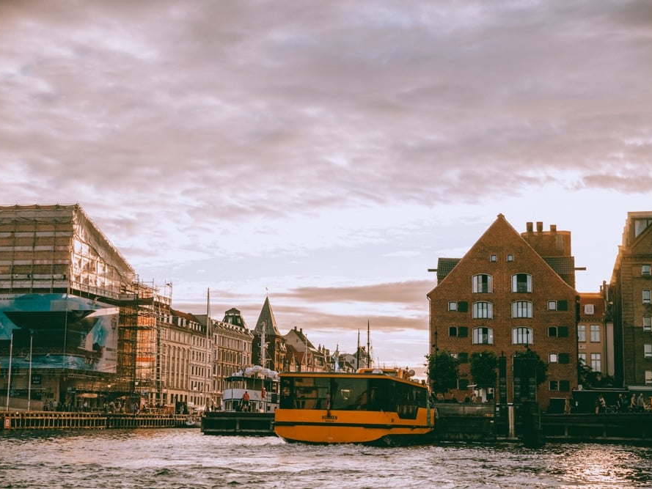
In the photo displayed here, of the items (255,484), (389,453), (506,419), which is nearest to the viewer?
(255,484)

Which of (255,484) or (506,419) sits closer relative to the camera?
(255,484)

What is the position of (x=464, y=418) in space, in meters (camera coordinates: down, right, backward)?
(13.12, 10.41, -69.15)

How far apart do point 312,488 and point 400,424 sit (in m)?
22.8

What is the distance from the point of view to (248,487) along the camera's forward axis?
1197 inches

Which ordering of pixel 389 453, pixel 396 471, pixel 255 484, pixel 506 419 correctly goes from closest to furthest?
pixel 255 484, pixel 396 471, pixel 389 453, pixel 506 419

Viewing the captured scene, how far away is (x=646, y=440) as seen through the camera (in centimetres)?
6872

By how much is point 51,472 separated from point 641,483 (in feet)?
72.9

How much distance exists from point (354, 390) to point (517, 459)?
9.24m

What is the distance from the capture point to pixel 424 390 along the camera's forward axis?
61.1 m

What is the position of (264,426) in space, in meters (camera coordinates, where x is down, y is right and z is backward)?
(13.97, -4.72, -70.79)

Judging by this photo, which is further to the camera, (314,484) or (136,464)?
(136,464)

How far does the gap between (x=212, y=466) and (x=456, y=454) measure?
16.3m

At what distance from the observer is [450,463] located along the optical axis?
42.2 meters

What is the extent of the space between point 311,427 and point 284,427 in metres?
1.56

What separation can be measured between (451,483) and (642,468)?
13730 millimetres

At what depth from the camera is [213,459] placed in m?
41.3

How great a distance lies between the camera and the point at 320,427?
4857 cm

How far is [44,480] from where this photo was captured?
31.4 m

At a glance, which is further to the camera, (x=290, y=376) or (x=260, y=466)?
(x=290, y=376)

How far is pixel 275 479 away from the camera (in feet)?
108

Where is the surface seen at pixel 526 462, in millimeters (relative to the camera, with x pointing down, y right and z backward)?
(10502, 9613, -44193)

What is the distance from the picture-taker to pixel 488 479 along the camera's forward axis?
35.0 m
